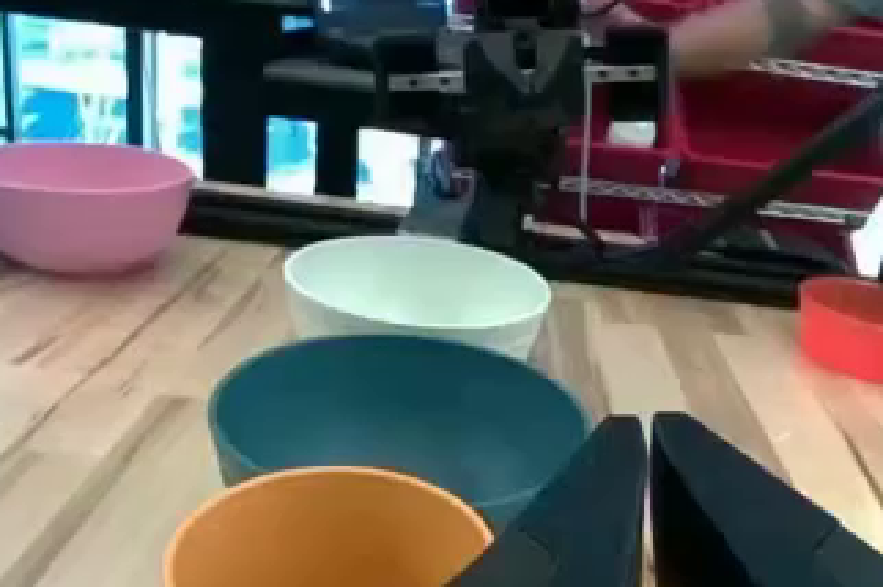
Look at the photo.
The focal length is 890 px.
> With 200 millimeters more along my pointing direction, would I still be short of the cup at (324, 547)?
Nope
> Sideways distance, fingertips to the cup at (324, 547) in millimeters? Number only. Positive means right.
-75
